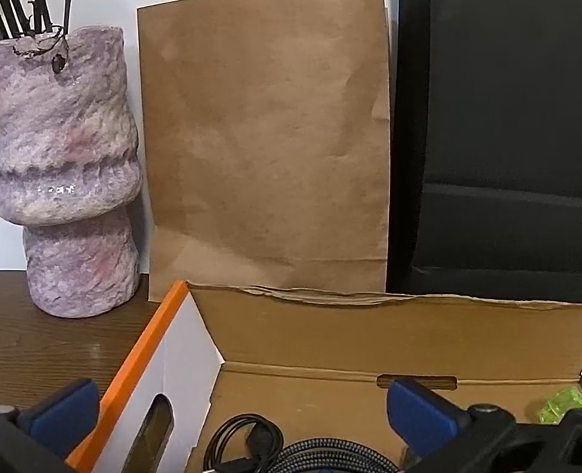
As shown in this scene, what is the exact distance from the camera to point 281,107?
0.339 metres

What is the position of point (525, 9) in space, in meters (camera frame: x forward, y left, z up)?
(0.263, -0.171, 0.164)

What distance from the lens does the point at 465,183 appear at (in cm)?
30.9

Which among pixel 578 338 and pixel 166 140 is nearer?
pixel 578 338

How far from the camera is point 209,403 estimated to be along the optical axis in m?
0.273

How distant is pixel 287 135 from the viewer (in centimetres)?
34.3

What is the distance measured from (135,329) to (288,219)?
15.4 cm

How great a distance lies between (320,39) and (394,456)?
294 mm

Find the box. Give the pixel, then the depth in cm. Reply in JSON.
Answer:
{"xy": [416, 332], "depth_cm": 28.7}

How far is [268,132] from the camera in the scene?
0.344m

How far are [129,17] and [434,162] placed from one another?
0.298 meters

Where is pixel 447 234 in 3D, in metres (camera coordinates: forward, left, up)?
(0.321, -0.116, 0.003)

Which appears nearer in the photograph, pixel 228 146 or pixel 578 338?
pixel 578 338

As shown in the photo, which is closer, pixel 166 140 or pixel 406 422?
pixel 406 422

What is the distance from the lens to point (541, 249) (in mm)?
324

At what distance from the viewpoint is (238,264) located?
377 millimetres

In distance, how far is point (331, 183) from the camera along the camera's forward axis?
0.350m

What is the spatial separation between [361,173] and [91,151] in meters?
0.206
